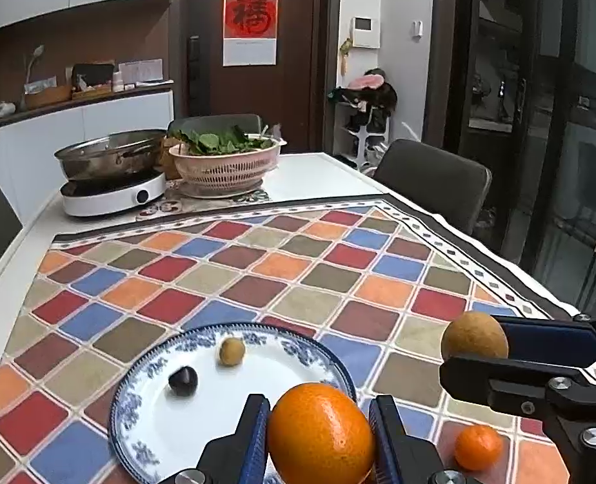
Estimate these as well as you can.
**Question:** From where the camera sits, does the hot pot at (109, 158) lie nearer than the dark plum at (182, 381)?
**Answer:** Nope

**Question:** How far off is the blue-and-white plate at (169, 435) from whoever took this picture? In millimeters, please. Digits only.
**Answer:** 289

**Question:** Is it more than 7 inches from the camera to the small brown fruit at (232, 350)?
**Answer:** Yep

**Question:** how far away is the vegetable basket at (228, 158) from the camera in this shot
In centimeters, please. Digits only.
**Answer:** 77

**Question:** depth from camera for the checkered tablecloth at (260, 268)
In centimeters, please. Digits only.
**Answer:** 56

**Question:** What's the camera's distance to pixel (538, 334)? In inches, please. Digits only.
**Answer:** 5

